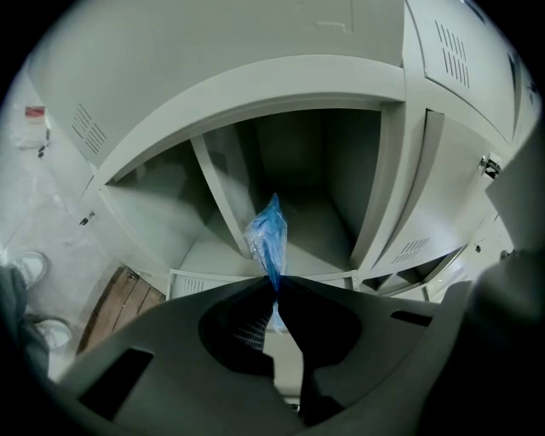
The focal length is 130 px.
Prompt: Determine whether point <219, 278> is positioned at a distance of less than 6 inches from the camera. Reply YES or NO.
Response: NO

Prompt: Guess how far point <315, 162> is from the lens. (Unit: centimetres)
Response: Roughly 44.9 centimetres.

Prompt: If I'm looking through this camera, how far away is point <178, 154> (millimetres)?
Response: Depth: 303 millimetres.

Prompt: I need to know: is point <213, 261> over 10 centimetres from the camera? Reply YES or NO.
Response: YES

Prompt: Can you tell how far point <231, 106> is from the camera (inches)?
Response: Looks like 3.3 inches.

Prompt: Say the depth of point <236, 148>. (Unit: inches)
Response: About 9.6 inches from the camera.

